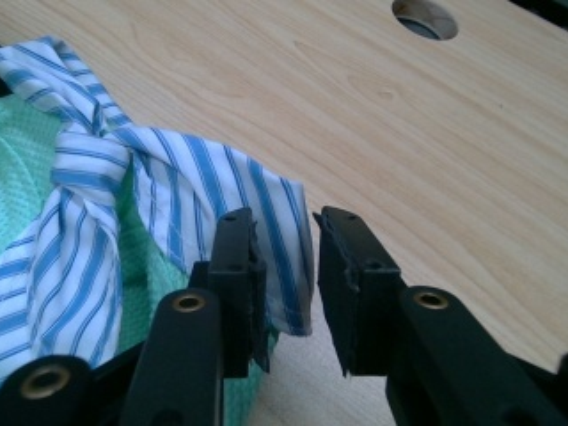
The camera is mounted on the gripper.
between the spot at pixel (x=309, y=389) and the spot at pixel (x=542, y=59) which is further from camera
The spot at pixel (x=542, y=59).
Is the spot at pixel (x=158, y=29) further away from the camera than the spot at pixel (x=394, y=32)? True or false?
False.
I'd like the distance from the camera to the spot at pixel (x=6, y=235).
~12.5 cm.
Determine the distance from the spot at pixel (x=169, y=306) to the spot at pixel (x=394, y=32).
~25.0 cm.
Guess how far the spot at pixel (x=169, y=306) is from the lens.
~6.6 cm.
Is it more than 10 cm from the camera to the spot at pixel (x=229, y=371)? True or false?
False.
